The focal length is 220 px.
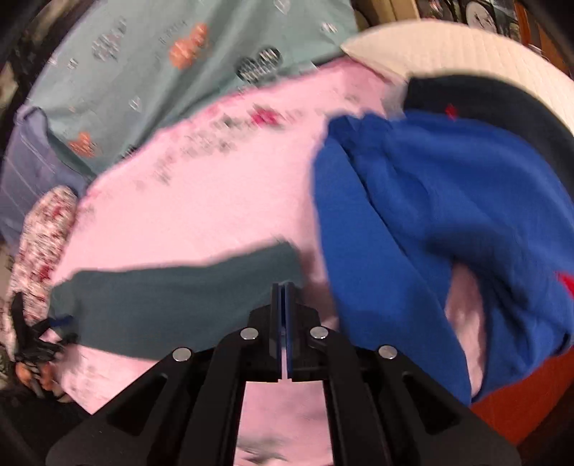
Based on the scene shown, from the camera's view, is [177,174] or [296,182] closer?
[296,182]

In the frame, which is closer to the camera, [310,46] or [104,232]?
[104,232]

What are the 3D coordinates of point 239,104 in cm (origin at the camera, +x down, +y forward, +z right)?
(-35.0, 51.2, -12.2)

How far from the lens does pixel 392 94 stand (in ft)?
0.795

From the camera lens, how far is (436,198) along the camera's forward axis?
5.50 inches

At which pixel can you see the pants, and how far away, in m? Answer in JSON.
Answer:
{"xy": [172, 301], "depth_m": 0.203}

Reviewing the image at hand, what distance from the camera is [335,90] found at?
17.35 inches

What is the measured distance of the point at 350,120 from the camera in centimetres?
24.2

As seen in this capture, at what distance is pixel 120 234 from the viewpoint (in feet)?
1.180

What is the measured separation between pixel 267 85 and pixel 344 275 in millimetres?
606

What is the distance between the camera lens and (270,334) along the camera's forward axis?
0.081 metres

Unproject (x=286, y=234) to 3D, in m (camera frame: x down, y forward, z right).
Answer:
(0.000, 0.221, 0.002)

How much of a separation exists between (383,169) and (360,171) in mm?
25

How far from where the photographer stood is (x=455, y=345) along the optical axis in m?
0.078

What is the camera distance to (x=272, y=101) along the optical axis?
46.6 cm

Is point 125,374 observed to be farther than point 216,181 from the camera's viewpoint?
No

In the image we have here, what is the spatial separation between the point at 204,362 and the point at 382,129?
259 millimetres

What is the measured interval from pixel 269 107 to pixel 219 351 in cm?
51.2

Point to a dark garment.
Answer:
(484,96)
